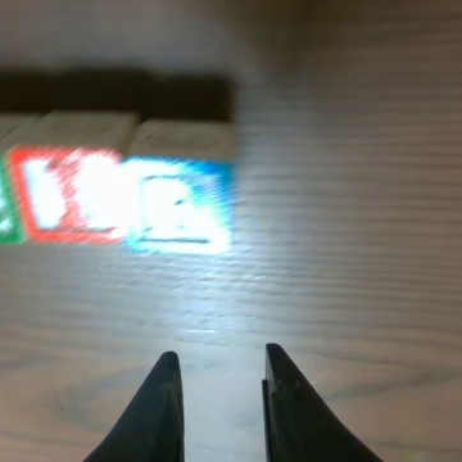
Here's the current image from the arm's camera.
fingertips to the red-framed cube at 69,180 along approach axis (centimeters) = 4
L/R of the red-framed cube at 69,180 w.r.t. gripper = left
